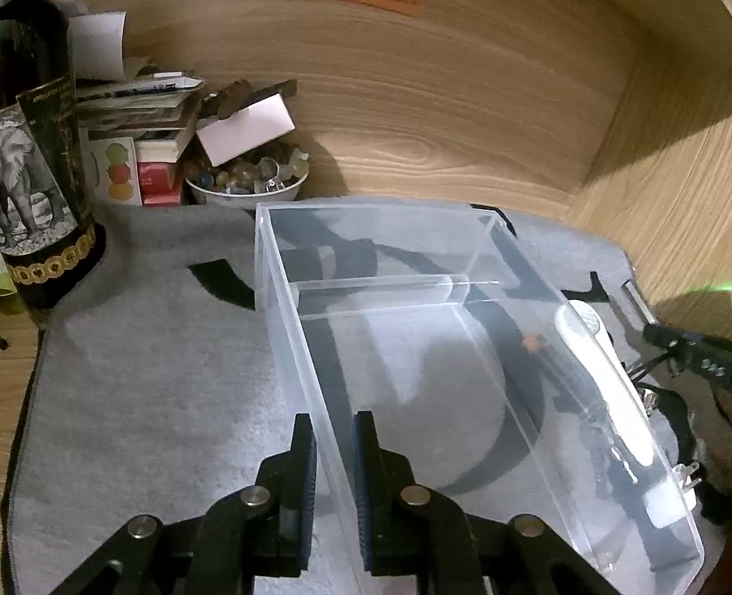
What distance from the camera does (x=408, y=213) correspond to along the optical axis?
22.1cm

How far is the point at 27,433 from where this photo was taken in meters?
0.127

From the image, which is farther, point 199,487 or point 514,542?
point 199,487

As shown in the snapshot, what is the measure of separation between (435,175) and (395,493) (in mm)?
402

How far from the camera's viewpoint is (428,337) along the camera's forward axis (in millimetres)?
251

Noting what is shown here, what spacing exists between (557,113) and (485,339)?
342 mm

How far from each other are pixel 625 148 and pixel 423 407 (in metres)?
0.468

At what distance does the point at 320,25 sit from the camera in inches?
10.73

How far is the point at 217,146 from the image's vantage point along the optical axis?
25.6 cm

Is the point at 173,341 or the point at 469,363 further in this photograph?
the point at 469,363

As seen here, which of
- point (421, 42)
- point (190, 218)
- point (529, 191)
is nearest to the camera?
point (190, 218)

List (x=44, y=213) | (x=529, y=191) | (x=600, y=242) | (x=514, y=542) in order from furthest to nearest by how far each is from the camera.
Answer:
(x=529, y=191) > (x=600, y=242) > (x=44, y=213) > (x=514, y=542)

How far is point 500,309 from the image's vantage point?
0.245m

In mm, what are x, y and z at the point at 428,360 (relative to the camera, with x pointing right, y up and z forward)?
(41, -41, 236)

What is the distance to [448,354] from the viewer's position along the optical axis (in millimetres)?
244

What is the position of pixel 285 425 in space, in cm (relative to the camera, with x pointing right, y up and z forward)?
(-4.2, -6.6, 18.0)

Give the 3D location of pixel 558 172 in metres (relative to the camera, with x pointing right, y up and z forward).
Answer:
(0.276, 0.182, 0.456)

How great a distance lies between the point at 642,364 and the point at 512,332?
202 millimetres

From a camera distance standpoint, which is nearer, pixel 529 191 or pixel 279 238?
pixel 279 238

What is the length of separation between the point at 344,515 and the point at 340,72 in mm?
358

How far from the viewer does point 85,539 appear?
0.343ft

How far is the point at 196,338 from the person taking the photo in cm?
20.4

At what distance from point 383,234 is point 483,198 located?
0.292m
